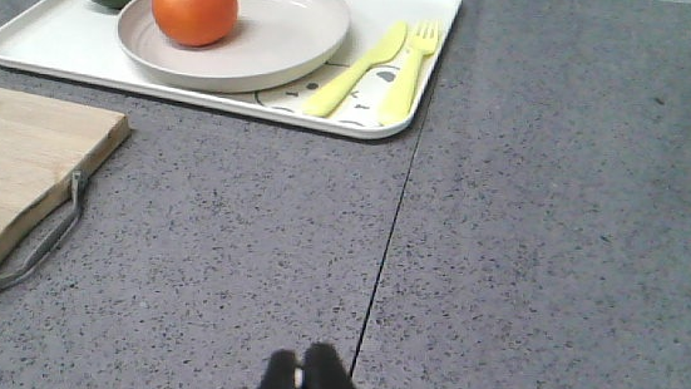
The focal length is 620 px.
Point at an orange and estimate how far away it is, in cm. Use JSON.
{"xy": [195, 1], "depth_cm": 50.2}
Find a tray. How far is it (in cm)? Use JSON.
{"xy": [64, 38], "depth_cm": 56.3}
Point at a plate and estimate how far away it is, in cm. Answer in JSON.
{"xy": [292, 25], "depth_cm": 57.3}
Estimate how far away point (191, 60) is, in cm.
52.9
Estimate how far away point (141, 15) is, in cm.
55.8
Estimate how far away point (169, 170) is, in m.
0.428
